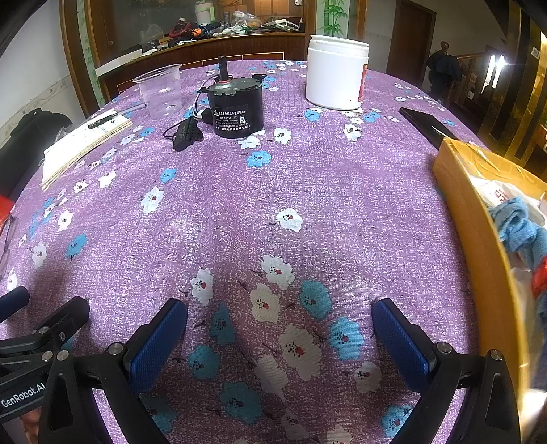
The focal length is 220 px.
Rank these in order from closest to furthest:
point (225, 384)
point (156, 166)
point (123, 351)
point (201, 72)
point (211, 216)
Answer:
point (123, 351) < point (225, 384) < point (211, 216) < point (156, 166) < point (201, 72)

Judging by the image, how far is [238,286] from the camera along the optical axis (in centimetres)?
12.9

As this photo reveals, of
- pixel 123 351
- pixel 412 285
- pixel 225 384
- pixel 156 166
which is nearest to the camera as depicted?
pixel 123 351

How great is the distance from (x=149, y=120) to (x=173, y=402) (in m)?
0.378

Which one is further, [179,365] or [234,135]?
[234,135]

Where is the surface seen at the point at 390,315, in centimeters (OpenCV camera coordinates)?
(5.7, 4.5, 9.1)

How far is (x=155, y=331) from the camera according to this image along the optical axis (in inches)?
3.07

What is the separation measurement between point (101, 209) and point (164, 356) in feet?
0.570

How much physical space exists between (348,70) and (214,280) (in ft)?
0.952

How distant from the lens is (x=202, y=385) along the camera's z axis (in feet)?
0.298

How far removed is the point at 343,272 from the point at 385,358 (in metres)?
0.061

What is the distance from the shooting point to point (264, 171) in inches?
7.74

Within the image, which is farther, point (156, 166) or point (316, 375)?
point (156, 166)

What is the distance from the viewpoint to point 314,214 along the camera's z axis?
16.4 centimetres

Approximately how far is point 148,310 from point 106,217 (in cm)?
11.3

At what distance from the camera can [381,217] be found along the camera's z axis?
16.1 centimetres

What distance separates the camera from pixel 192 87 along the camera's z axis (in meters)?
0.390

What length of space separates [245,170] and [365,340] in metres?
0.166

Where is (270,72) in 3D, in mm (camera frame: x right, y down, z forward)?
(-9, -352, 437)

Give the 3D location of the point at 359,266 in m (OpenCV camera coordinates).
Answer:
(0.056, 0.028, 0.136)

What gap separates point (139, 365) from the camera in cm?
5.8

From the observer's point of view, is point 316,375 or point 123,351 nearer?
point 123,351

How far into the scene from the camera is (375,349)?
101 millimetres
